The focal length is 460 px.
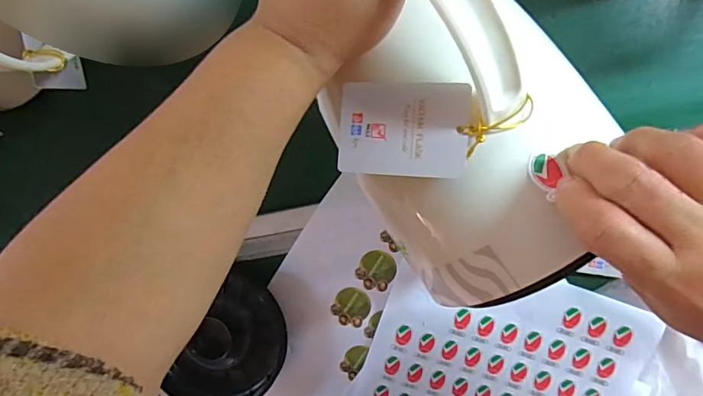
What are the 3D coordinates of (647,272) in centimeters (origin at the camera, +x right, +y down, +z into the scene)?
(12.0, 3.0, 18.8)

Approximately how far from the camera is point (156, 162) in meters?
0.212

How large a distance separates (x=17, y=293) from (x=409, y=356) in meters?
0.323

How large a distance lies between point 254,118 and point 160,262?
0.080 metres

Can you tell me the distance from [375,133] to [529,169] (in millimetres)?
83

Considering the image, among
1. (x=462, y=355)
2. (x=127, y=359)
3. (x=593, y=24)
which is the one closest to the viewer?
(x=127, y=359)

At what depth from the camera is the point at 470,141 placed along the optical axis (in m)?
0.238

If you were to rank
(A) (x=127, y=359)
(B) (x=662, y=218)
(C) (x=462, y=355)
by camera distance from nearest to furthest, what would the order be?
1. (B) (x=662, y=218)
2. (A) (x=127, y=359)
3. (C) (x=462, y=355)

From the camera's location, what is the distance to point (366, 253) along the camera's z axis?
42.6cm

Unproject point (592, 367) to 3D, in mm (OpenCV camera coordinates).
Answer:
(215, 151, 414)

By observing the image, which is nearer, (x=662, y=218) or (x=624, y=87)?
(x=662, y=218)

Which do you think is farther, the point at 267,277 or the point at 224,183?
the point at 267,277

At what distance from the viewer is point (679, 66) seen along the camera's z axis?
38.1 cm

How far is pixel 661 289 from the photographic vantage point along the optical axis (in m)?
0.188

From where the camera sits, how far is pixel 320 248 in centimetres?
42.8

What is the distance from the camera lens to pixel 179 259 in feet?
0.709

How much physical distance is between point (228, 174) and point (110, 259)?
0.062m

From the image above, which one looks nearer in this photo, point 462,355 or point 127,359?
point 127,359

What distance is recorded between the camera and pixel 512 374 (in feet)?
1.400

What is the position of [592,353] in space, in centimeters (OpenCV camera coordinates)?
(21.4, 13.8, 41.1)

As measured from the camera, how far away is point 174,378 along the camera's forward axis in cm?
44.1

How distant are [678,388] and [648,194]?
1.066 ft

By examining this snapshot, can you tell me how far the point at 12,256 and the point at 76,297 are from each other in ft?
0.136
